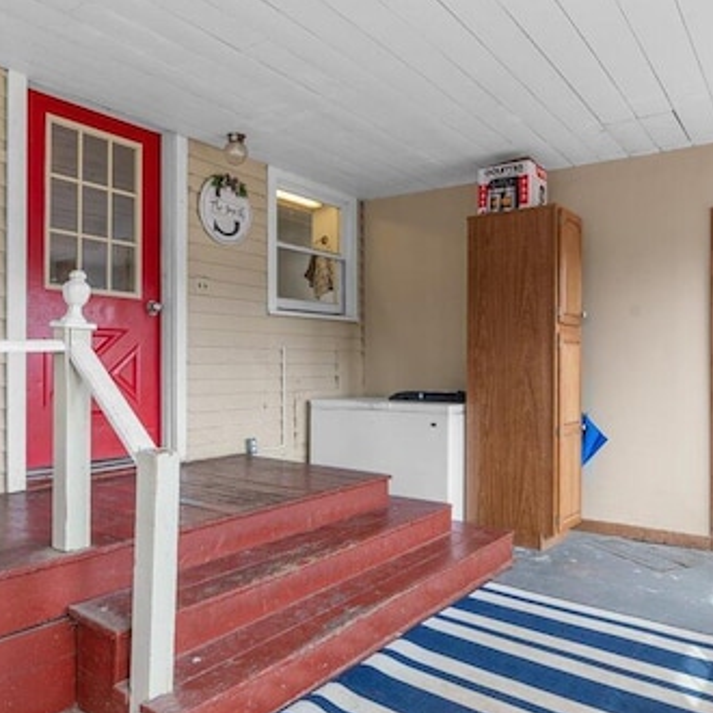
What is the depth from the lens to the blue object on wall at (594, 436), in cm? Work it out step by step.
Edges: (584, 412), (584, 466)
Real size across the line of sight ≈ 34.4 cm
Apparent size = 466 − 412 = 54 px
Focal length ≈ 650 px
Depth = focal length × real size ÷ apparent size = 650 × 34.4 ÷ 54 = 414.1 cm
